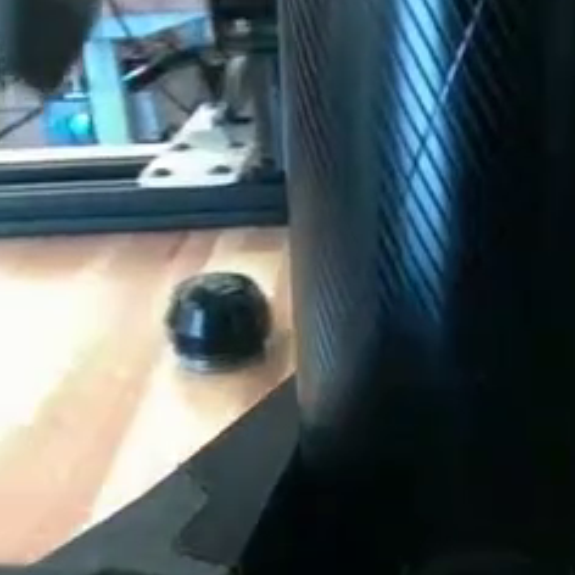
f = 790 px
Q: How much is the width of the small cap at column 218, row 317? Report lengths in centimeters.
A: 3.5
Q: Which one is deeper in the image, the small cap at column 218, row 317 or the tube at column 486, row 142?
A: small cap
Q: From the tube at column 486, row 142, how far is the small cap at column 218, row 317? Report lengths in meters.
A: 0.215
